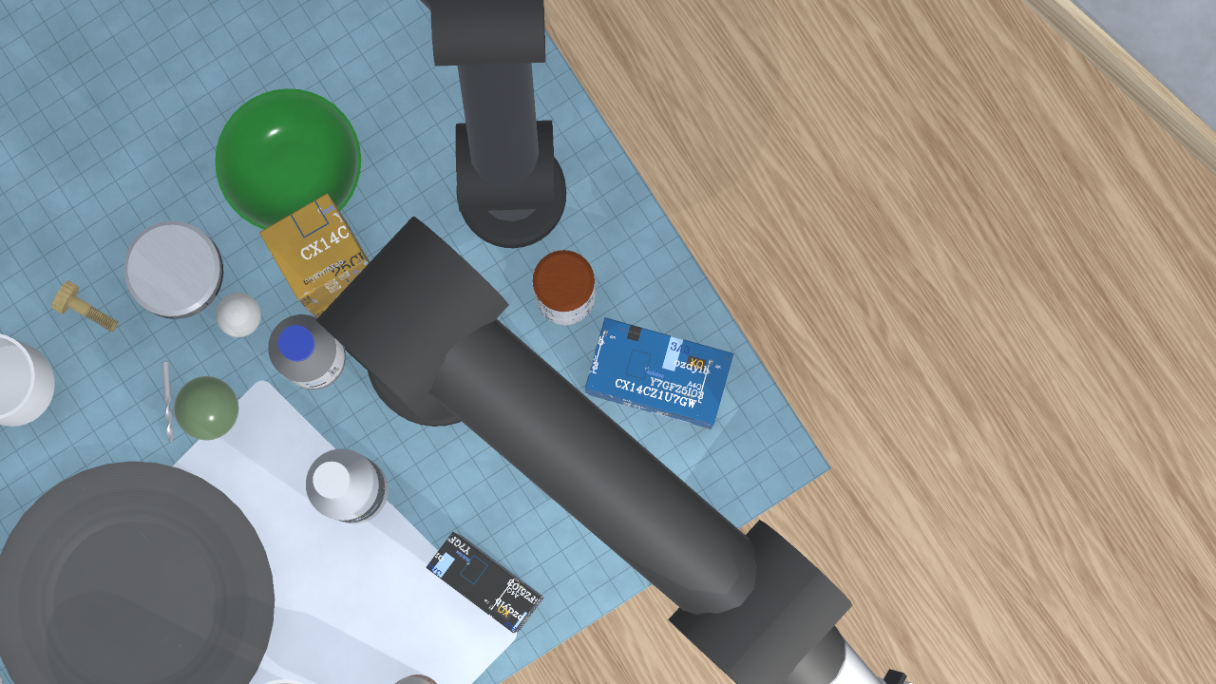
Is the surface at (1128, 60) nearer the camera than the box at (484, 582), or is it the reverse? The box at (484, 582)
What distance is the bowl at (286, 156) from the camera at? A rough figure will do. 9 ft
The surface at (712, 668) or the bottle at (306, 352), farther from camera? The surface at (712, 668)
Distance between the surface at (503, 108) and the bottle at (306, 352) please
A rough figure will do. 1 ft
